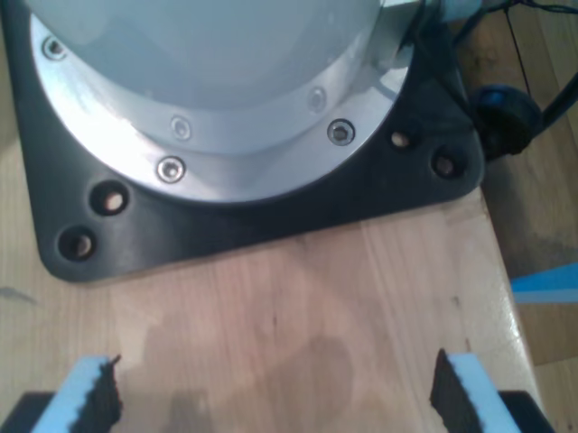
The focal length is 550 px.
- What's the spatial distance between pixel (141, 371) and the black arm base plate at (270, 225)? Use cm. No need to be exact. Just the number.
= 6
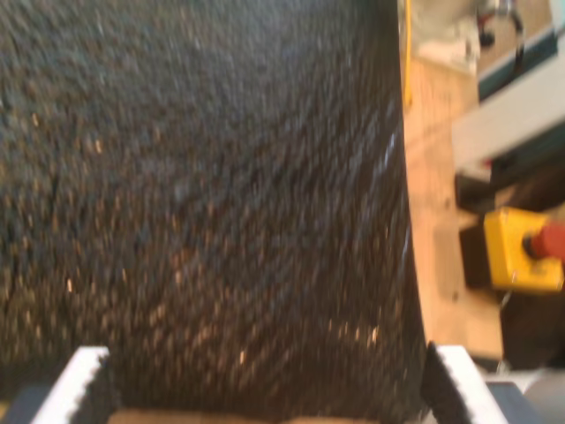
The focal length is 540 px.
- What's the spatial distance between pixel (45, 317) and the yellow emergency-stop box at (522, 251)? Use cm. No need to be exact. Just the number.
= 41
